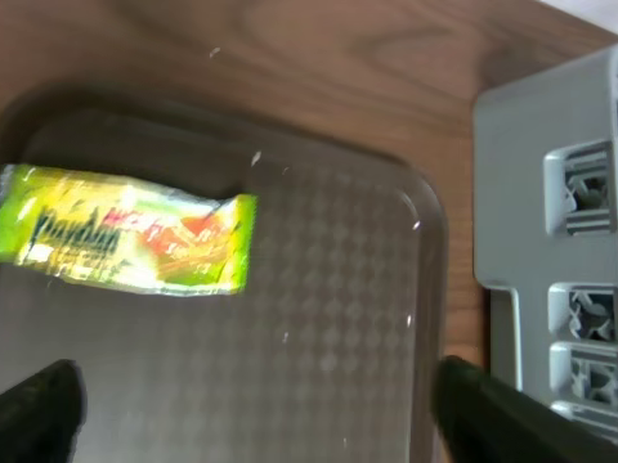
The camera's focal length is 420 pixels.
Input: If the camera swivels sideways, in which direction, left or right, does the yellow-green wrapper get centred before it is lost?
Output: left
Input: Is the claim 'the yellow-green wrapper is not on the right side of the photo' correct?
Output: yes
